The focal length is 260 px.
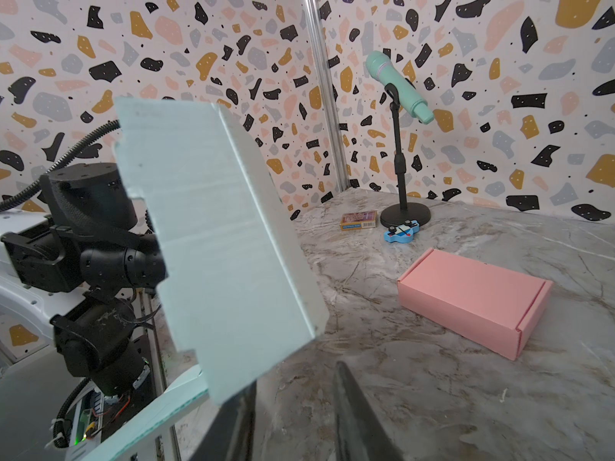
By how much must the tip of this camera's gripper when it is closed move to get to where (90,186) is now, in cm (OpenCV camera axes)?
(-19.1, -8.7, 12.9)

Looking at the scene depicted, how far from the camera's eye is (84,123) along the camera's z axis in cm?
54.4

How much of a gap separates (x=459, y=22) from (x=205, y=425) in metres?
0.798

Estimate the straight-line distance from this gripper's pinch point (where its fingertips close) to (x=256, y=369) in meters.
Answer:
0.029

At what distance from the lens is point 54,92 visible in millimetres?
507

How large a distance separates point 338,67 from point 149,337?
0.850 m

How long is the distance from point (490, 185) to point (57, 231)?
0.774 meters

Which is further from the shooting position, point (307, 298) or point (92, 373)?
point (92, 373)

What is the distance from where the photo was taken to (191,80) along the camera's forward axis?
25.59 inches

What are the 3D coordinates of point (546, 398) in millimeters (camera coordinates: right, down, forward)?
(237, 157, 272)

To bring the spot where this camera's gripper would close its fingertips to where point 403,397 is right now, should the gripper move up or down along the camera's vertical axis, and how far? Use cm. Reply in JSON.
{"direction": "down", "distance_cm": 12.8}

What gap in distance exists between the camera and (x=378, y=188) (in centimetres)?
88.6

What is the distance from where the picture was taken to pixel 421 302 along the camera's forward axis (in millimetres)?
383

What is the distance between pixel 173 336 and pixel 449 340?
0.377 m

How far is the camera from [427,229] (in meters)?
0.589

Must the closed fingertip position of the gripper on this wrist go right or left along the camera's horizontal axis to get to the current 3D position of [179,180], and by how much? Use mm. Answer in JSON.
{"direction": "left", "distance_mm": 32}

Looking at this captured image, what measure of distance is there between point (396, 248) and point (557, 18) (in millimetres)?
440

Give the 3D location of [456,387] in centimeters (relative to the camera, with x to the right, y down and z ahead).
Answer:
(16.5, 16.3, 29.8)

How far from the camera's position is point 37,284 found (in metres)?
0.262

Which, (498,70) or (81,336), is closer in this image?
(81,336)

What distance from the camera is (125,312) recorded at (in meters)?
0.362

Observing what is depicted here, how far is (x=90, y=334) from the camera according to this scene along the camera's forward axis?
0.316 meters

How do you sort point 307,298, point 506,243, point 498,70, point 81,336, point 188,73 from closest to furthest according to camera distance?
point 307,298, point 81,336, point 506,243, point 498,70, point 188,73

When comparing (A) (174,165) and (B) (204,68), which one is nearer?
(A) (174,165)

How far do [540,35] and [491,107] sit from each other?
121 mm

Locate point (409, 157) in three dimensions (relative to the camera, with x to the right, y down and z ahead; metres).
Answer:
(0.289, -0.196, 0.754)

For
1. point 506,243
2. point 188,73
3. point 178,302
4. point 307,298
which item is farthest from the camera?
point 188,73
